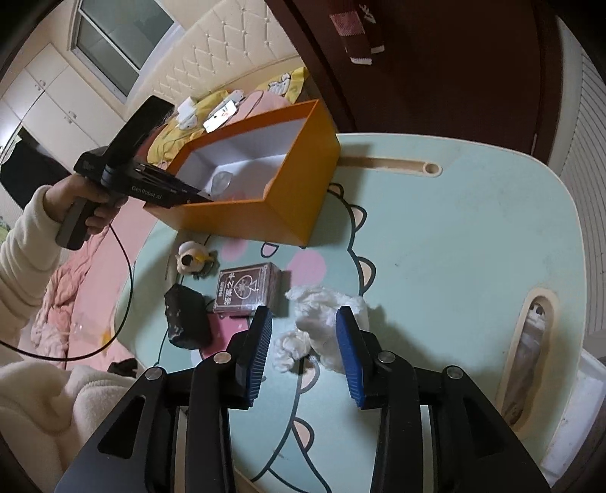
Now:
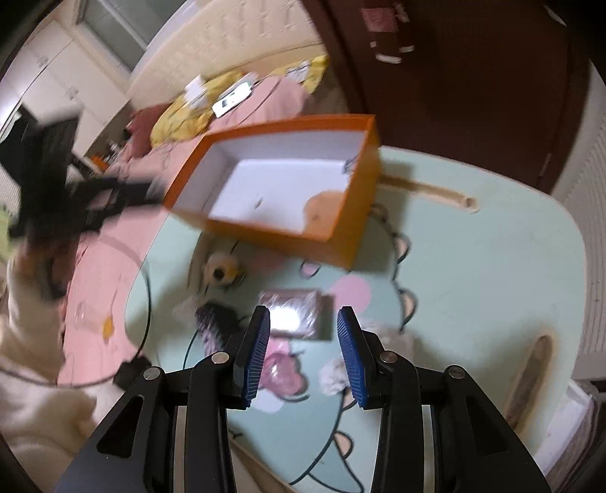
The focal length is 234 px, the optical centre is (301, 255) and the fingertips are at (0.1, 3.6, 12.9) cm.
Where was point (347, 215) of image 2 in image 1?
[290, 186]
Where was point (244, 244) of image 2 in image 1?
[215, 236]
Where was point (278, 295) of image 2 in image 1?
[234, 273]
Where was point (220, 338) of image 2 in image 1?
[179, 317]
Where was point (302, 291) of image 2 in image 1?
[256, 266]
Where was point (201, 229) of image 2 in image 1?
[178, 227]
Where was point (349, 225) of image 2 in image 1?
[292, 196]
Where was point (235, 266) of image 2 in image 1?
[203, 253]
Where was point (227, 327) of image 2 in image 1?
[193, 309]
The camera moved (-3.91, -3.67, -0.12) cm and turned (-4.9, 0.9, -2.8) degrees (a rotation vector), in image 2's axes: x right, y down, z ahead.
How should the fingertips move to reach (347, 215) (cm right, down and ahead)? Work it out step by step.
Match in image 1: (290, 186)
Lens distortion: small
With the camera's turn undone = (290, 186) rotated by (4.9, -0.9, 2.8) degrees = (290, 163)
Parallax in x = 290 - 347 = -57 px
Pixels from centre = 290 - 301 = -11 px
Depth = (focal length * move right - pixels from centre * move ahead) / parallax = (234 * (-3.91) - (-11) * (-0.12)) / (-57) = (-914.94 - 1.32) / (-57) = -916.26 / (-57) = 16.1 cm
Right of the camera = (x - centre x) * depth / focal length = (347 - 301) * 16.1 / 234 = 3.2 cm
Down from the camera = (y - centre y) * depth / focal length = (215 - 255) * 16.1 / 234 = -2.8 cm
Offset = (right, down, depth) - fingertips = (3.2, -2.8, 16.1) - (0.1, 3.6, 12.9) = (3.1, -6.4, 3.2) cm
Is that point where the fingertips would close? no
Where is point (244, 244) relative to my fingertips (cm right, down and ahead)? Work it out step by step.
Match in image 1: (215, 236)
Lens distortion: too large to triangulate
Estimated depth: about 25.7 cm
Right of the camera: about -6.5 cm
Down from the camera: about -1.2 cm
Offset = (right, down, depth) - fingertips = (-6.5, -1.2, 25.7) - (0.1, 3.6, 12.9) = (-6.6, -4.8, 12.8) cm
Is that point where the fingertips would close? no
